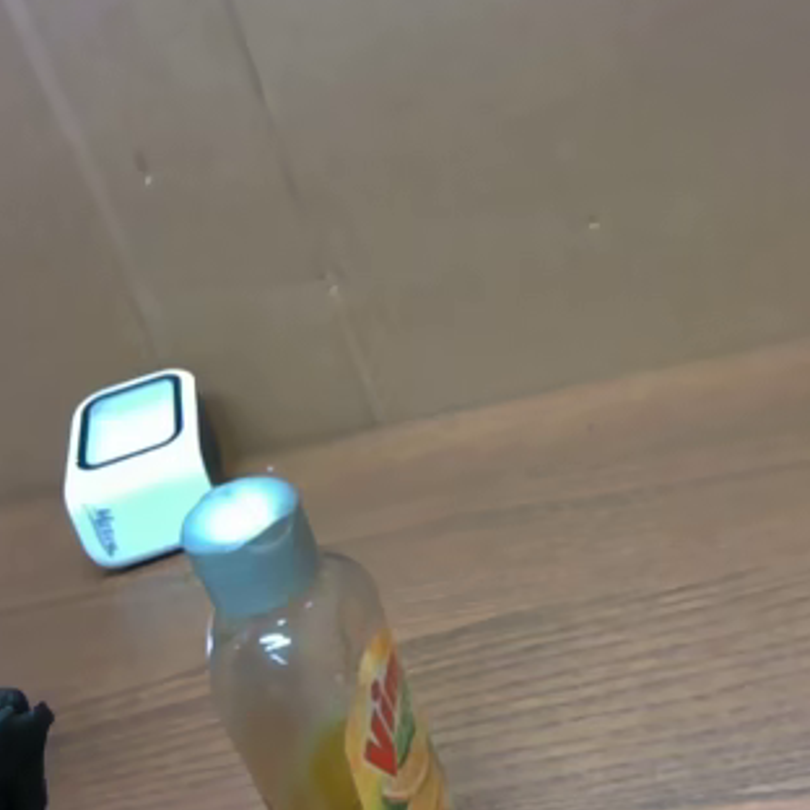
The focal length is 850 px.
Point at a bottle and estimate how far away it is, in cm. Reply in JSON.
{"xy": [325, 728], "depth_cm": 22.2}
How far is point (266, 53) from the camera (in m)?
0.543
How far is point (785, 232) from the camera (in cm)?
57.3
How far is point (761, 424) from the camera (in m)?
0.512
